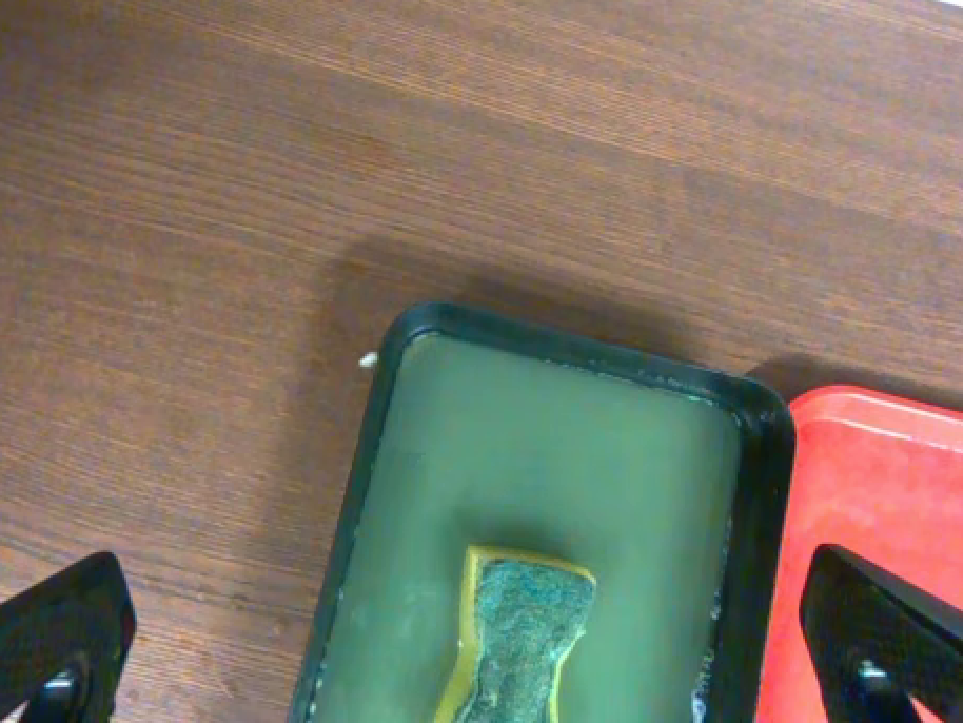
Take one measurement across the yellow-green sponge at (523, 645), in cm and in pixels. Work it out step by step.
Physical size ≈ 4.7 cm
Edges: (460, 633), (567, 654)
Size in the image = √((567 - 460)² + (654 - 633)²) = 109 px
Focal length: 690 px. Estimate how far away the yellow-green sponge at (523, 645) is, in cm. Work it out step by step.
Distance = focal length × physical size / size in the image = 690 × 4.7 / 109 = 29.8 cm
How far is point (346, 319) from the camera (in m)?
0.334
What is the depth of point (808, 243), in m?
0.369
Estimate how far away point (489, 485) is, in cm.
32.2
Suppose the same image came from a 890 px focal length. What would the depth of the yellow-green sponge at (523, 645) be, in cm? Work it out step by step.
Distance = focal length × physical size / size in the image = 890 × 4.7 / 109 = 38.4 cm
